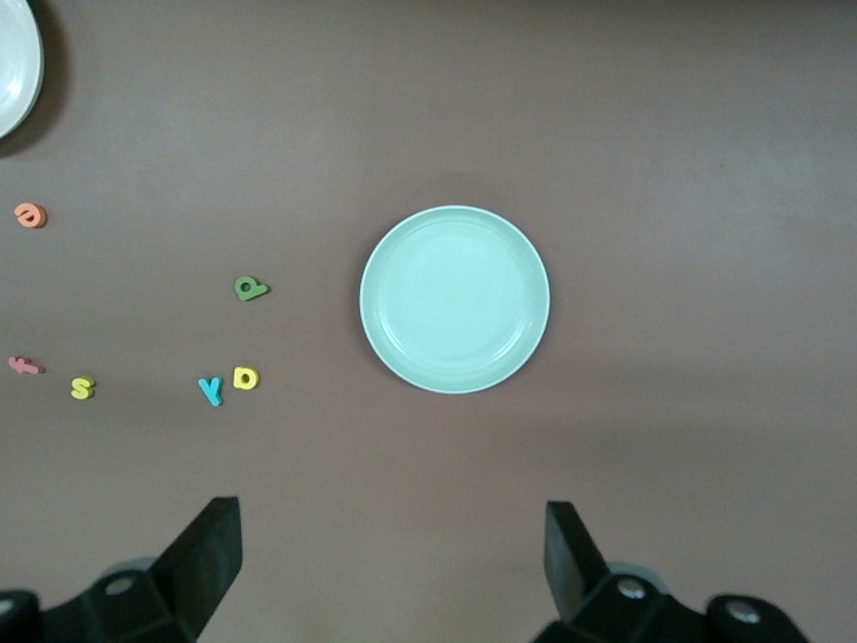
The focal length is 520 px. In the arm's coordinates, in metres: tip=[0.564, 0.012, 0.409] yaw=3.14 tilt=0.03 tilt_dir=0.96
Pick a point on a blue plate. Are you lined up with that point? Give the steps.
Blue plate: at (453, 288)
Where the gripper would land: (423, 327)
Gap right in the picture ≈ 0.032 m
Gap up in the picture ≈ 0.042 m
Picture right, in the arm's axes = (cos(yaw), sin(yaw)) = (cos(3.14), sin(3.14)) = (-1.000, 0.002)
Picture up, in the arm's axes = (-sin(yaw), cos(yaw)) = (-0.002, -1.000)
Move = gap right * picture right + gap up * picture up = 0.032 * (-1.000, 0.002) + 0.042 * (-0.002, -1.000) = (-0.032, -0.042) m
Goal = tip + move = (0.564, 0.012) + (-0.032, -0.042) = (0.532, -0.030) m
Length of the move = sqrt((-0.032)^2 + (-0.042)^2) = 0.053 m
Lined up (within 0.02 m)? 0.053 >= 0.02, so no
